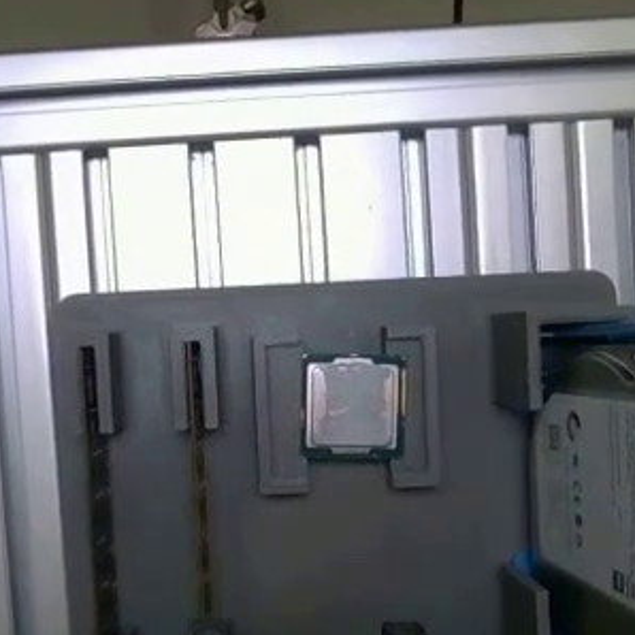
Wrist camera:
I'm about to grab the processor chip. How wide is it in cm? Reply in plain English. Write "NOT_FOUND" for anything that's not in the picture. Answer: I'd say 3.3 cm.
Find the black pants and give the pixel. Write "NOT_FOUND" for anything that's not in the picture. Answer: NOT_FOUND
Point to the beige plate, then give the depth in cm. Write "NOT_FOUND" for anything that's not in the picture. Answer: NOT_FOUND
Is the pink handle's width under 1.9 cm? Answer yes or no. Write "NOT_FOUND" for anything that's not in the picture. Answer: NOT_FOUND
